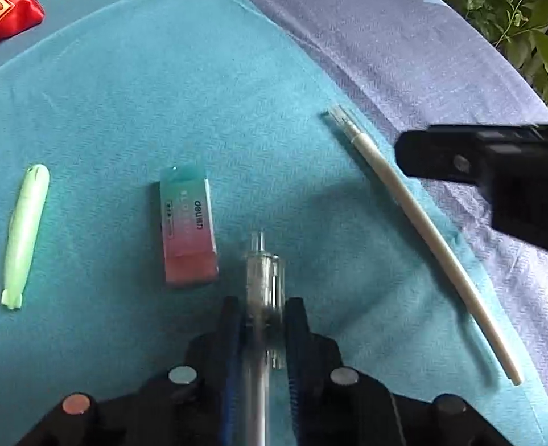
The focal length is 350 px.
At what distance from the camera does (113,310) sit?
0.126 m

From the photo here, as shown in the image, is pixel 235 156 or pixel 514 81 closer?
pixel 235 156

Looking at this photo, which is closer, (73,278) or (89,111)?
(73,278)

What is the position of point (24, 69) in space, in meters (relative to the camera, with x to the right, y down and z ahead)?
(-0.164, -0.101, 0.169)

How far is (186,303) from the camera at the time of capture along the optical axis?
0.129 m

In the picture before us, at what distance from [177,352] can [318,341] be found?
5.8 cm

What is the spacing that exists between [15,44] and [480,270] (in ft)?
1.067

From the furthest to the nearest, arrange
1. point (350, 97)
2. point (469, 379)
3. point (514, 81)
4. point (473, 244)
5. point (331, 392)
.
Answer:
point (514, 81) → point (350, 97) → point (473, 244) → point (469, 379) → point (331, 392)

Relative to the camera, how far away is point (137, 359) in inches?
4.70

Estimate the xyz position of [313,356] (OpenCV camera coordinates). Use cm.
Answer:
(1.1, 3.6, 8.8)

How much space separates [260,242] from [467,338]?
9.8 centimetres

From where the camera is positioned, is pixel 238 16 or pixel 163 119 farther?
pixel 238 16

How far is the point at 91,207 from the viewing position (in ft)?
0.461

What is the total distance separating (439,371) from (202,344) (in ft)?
0.313

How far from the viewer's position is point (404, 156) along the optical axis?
126mm

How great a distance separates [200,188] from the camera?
13.5 cm

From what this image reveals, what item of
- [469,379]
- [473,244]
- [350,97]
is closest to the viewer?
[469,379]

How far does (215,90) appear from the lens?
0.546 ft

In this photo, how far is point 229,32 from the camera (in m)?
0.184

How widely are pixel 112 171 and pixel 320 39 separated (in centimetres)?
13.9

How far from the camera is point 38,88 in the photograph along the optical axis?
0.538 feet

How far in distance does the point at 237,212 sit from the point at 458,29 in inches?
8.49

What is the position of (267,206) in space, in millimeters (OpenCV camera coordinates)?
(-3, -7, 145)
